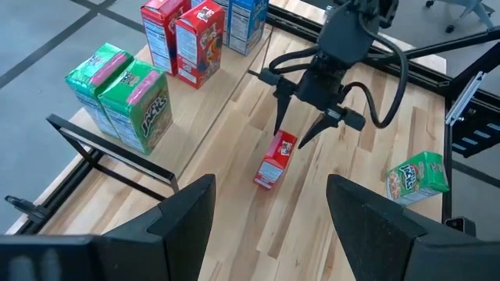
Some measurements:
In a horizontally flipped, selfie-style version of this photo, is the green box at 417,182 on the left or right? Left
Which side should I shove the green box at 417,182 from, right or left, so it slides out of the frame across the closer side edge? Left
